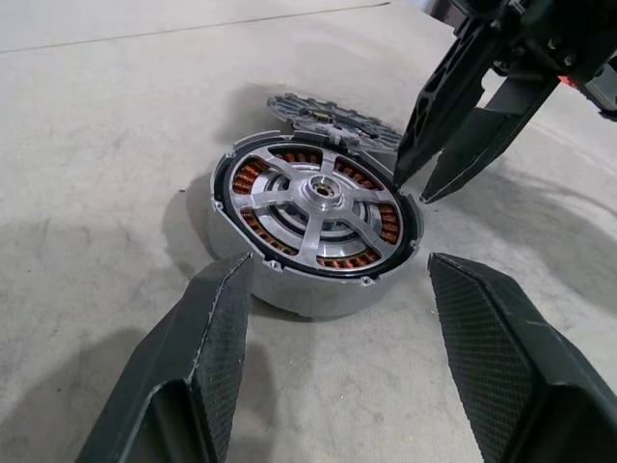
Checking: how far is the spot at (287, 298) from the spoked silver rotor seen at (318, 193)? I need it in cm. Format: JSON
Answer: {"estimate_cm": 5.1}
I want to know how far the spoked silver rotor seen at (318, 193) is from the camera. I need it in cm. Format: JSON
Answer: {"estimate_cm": 16.8}
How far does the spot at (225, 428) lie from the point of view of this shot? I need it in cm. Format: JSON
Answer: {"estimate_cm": 7.6}
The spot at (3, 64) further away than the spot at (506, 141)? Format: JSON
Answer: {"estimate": true}
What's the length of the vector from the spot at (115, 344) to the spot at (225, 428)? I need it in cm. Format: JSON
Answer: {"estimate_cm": 6.6}
